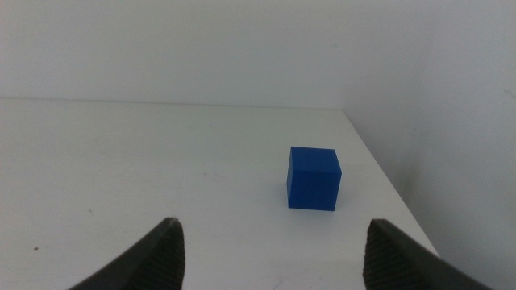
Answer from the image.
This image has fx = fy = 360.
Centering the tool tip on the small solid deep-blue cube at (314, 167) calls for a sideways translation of 2 inches to the right.
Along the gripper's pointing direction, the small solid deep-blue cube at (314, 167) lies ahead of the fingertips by 10 inches.
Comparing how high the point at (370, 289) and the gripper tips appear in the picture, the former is lower.
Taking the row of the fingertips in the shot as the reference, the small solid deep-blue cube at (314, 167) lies above it.
